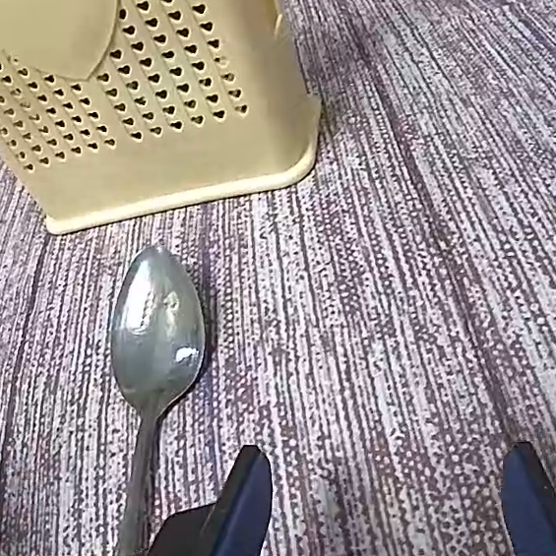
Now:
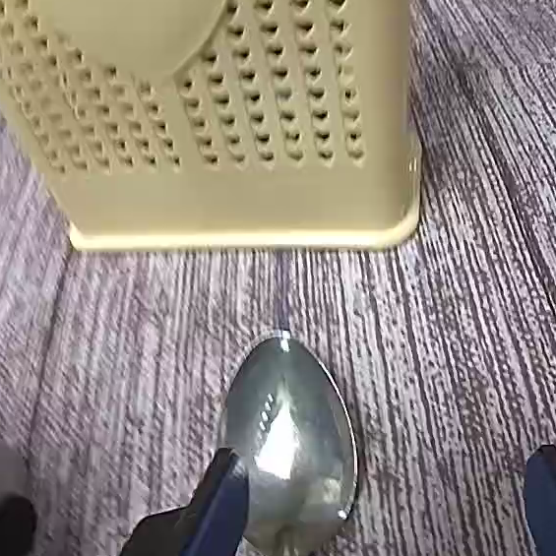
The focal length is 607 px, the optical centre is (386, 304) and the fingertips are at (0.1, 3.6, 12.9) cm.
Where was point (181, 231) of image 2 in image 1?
[128, 202]
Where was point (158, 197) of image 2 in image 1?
[105, 175]
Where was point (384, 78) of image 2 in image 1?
[245, 42]
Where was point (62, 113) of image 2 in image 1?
[22, 120]
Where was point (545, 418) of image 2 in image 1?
[413, 290]
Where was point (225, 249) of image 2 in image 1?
[164, 210]
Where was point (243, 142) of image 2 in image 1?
[155, 115]
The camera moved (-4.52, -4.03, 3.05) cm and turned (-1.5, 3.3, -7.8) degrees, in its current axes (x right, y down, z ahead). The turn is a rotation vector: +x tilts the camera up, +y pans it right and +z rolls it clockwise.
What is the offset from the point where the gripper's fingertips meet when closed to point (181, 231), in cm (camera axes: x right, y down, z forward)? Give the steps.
In image 1: (128, 202)
Lens distortion: too large to triangulate
Depth by eye ≈ 20.4 cm
Right of the camera ≈ -7.2 cm
Down from the camera ≈ -2.6 cm
Offset = (right, down, depth) - fingertips = (-7.2, -2.6, 20.4) - (0.1, 3.6, 12.9) = (-7.3, -6.2, 7.5) cm
Between the fingers? no
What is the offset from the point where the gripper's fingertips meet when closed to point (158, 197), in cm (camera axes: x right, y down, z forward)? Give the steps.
In image 1: (105, 175)
Lens distortion: too large to triangulate
Depth by eye ≈ 19.0 cm
Right of the camera ≈ -7.6 cm
Down from the camera ≈ -3.6 cm
Offset = (right, down, depth) - fingertips = (-7.6, -3.6, 19.0) - (0.1, 3.6, 12.9) = (-7.7, -7.2, 6.1) cm
Between the fingers? no
